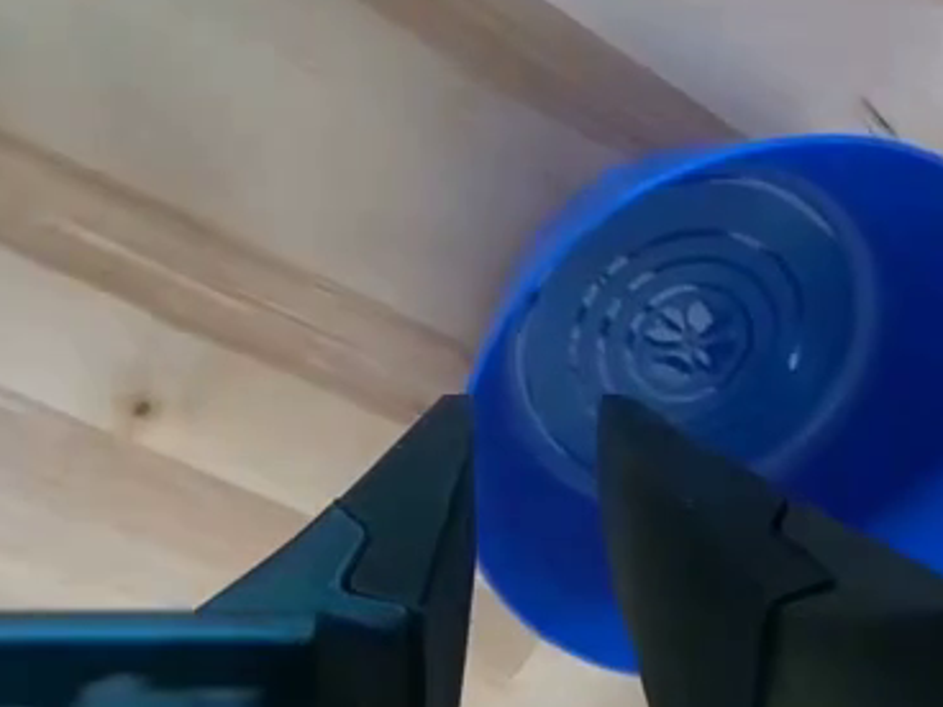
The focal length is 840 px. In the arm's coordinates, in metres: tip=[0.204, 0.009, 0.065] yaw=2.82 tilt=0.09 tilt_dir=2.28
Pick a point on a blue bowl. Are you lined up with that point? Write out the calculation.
Blue bowl: pixel (795, 288)
Spot straight below the gripper: (494, 244)
Offset right in the picture ≈ 0.071 m
Offset up in the picture ≈ -0.013 m
Picture right, in the arm's axes = (cos(yaw), sin(yaw)) = (cos(2.82), sin(2.82)) = (-0.949, 0.316)
Picture up, in the arm's axes = (-sin(yaw), cos(yaw)) = (-0.316, -0.949)
Move = offset right × picture right + offset up × picture up = 0.071 × (-0.949, 0.316) + (-0.013) × (-0.316, -0.949) = (-0.063, 0.035) m
Target = tip + move = (0.204, 0.009) + (-0.063, 0.035) = (0.141, 0.044) m
Length of the move = √((-0.063)² + 0.035²) = 0.072 m
Lined up (within 0.02 m)? 0.072 ≥ 0.02, so no
